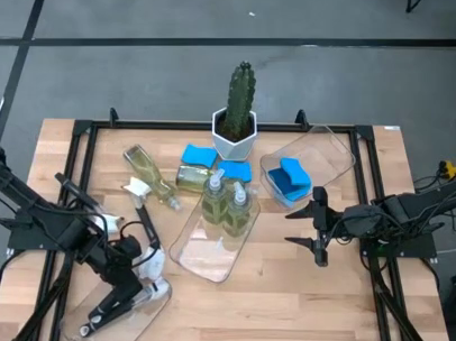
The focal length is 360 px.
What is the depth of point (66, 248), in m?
0.703
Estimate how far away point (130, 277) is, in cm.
80.6
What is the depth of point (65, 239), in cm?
70.2
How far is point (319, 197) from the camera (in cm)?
84.5
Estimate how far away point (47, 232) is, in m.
0.696
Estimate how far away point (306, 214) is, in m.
0.878
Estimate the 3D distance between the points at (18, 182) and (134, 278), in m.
0.315
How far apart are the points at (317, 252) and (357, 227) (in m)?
0.121
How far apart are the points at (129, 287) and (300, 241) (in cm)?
40.4
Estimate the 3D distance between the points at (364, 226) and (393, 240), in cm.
26.8
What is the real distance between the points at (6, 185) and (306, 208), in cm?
64.8
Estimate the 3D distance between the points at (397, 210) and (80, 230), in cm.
65.7
